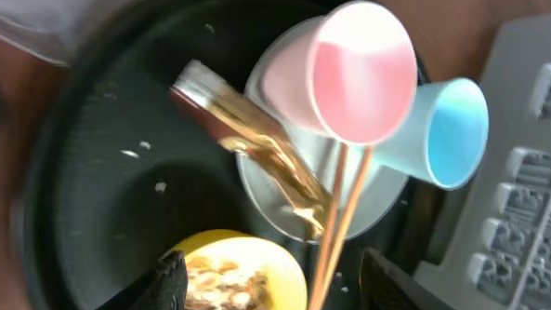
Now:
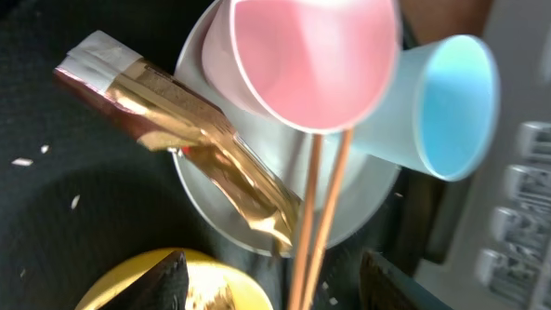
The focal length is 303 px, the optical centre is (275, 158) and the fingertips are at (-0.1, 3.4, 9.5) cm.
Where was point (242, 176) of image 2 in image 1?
[292, 175]
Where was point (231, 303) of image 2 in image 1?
[266, 276]
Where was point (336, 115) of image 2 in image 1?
[368, 133]
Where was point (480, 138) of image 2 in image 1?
[476, 157]
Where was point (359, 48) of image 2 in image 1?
[386, 85]
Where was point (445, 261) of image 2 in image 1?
[442, 262]
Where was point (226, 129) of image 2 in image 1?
[284, 138]
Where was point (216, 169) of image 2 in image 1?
[273, 168]
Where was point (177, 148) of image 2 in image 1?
[244, 150]
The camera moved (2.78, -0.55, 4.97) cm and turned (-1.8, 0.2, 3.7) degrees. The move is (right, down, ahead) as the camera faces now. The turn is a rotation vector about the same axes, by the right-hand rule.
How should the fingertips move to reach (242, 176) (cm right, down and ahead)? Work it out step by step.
Match in image 1: (292, 175)
Lens distortion: small
Without the rotation = (292, 175) rotated by (1.8, -0.2, -3.7) degrees = (292, 164)
Shift in x = 292 - 242 = 50 px
Pixels from centre = 292 - 275 = 17 px
Depth = (focal length * move right - pixels from centre * move ahead) / shift = (303 * 2.78 - 17 * 4.97) / 50 = (842.34 - 84.49) / 50 = 757.85 / 50 = 15.2 cm
Right of the camera = (x - centre x) * depth / focal length = (242 - 275) * 15.2 / 303 = -1.7 cm
Down from the camera = (y - centre y) * depth / focal length = (176 - 158) * 15.2 / 303 = 0.9 cm
Offset = (right, down, depth) - fingertips = (-1.7, 0.9, 15.2) - (-0.1, 3.4, 9.5) = (-1.6, -2.5, 5.7) cm
Would closing now pinch that exact spot? no
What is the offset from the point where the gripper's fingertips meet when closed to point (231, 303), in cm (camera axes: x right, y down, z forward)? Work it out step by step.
Match in image 1: (266, 276)
Lens distortion: small
Without the rotation = (266, 276) rotated by (1.8, -0.2, -3.7) degrees = (272, 266)
Shift in x = 272 - 231 = 41 px
Pixels from centre = 272 - 275 = -3 px
Depth = (focal length * move right - pixels from centre * move ahead) / shift = (303 * 2.78 - (-3) * 4.97) / 41 = (842.34 - (-14.91)) / 41 = 857.25 / 41 = 20.9 cm
Right of the camera = (x - centre x) * depth / focal length = (231 - 275) * 20.9 / 303 = -3.0 cm
Down from the camera = (y - centre y) * depth / focal length = (303 - 158) * 20.9 / 303 = 10.0 cm
Offset = (right, down, depth) - fingertips = (-3.0, 10.0, 20.9) - (-0.1, 3.4, 9.5) = (-2.9, 6.6, 11.4) cm
Would closing now pinch that exact spot? no
